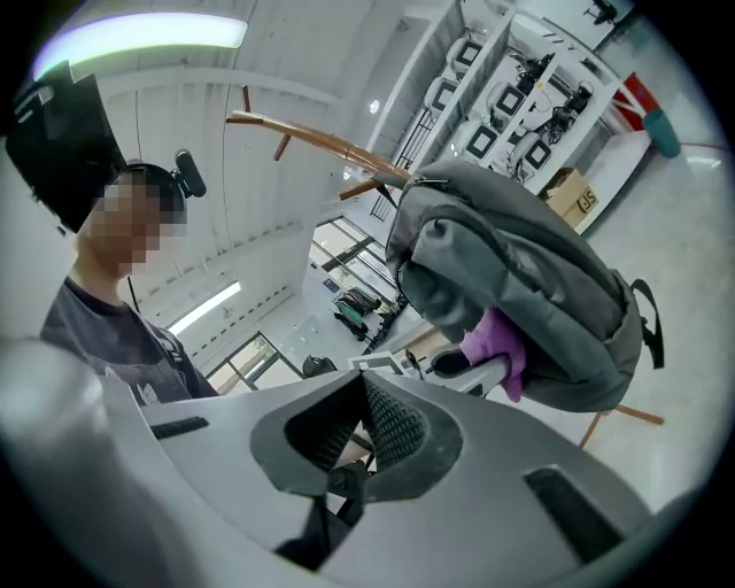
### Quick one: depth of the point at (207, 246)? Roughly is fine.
1.6 m.

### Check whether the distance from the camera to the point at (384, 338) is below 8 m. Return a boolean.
True

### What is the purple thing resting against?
The purple thing is against the grey backpack.

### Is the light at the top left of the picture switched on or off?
It is switched on.

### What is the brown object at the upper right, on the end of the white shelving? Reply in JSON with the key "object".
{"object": "cardboard box"}

